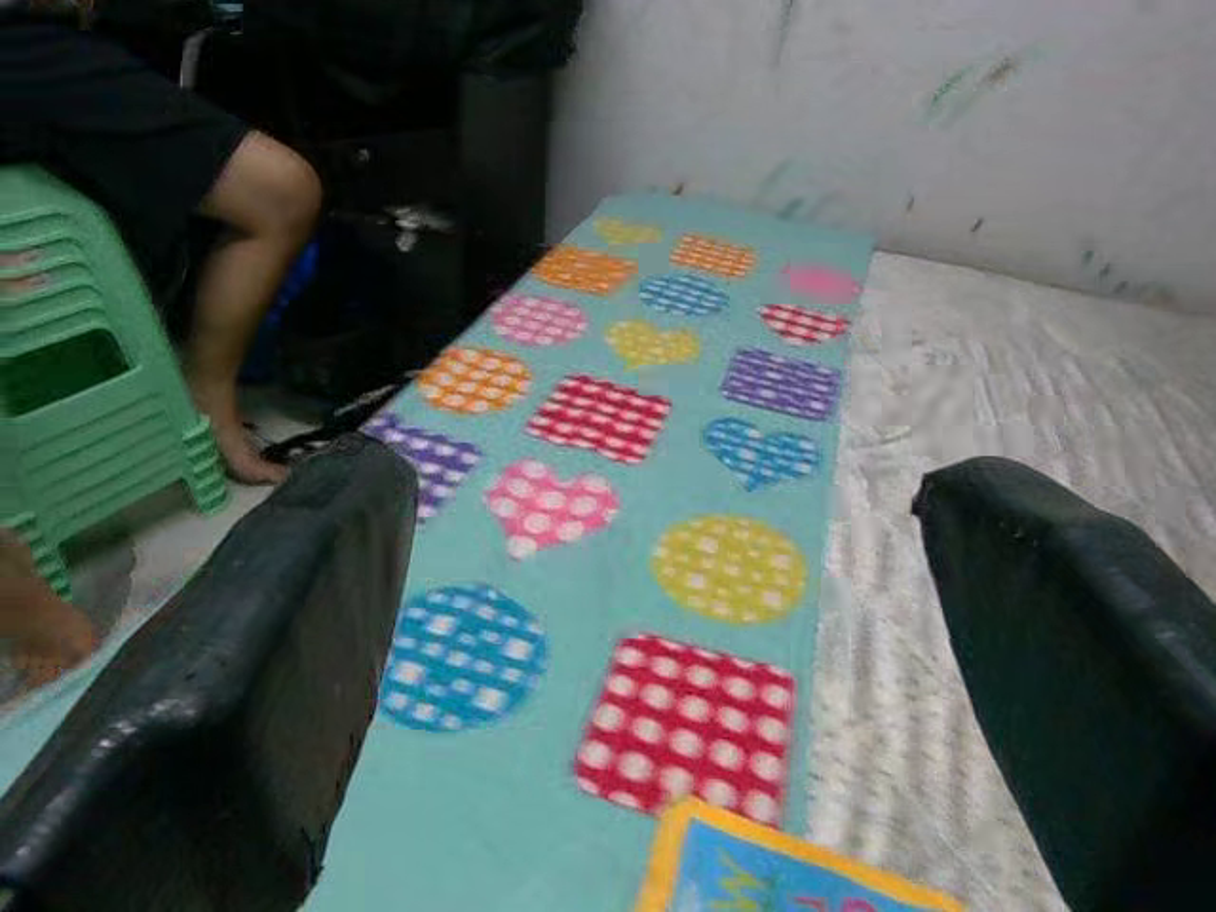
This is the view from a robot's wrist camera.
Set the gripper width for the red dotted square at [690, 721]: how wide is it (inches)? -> 5.2 in
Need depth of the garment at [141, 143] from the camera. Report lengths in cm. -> 94.0 cm
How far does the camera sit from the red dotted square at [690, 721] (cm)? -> 53.4 cm
